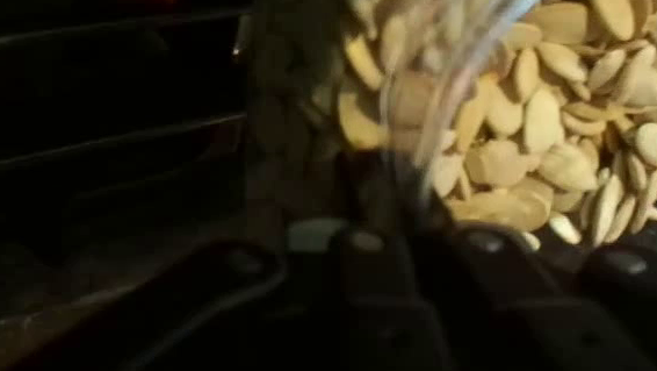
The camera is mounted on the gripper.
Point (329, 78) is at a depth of 16 centimeters.
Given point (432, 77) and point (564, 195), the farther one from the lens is point (564, 195).
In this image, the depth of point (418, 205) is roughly 15 centimeters.
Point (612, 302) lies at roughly 12 centimeters from the camera.
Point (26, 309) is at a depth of 43 centimeters.
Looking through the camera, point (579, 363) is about 10 centimeters away.
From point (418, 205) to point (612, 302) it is 4 centimeters.
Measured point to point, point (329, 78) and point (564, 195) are 10 centimeters apart.
